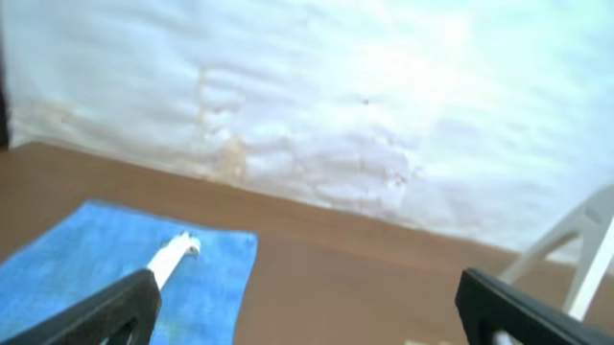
Has the spot at x=283, y=121 got more than 30 cm of space between it and the camera? Return JSON. Answer: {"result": true}
What's the distance between the spot at x=247, y=259 and the spot at x=462, y=110? Measure in cm. Return JSON. Answer: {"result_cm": 51.3}
Which is the more distant of the spot at x=462, y=110 and the spot at x=247, y=259? Return JSON. Answer: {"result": "spot at x=462, y=110"}
how about the spot at x=78, y=77, is it farther than 25 cm from the camera
Return JSON. Answer: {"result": true}
The spot at x=287, y=170 is how far from the camera? Measure in cm. Return JSON. Answer: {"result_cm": 68.5}
The spot at x=287, y=170 from the spot at x=78, y=77, distance? Measure in cm. Return JSON. Answer: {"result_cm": 46.4}
Give me the depth of the spot at x=84, y=42. Measure in cm. Return JSON. Answer: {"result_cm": 59.9}
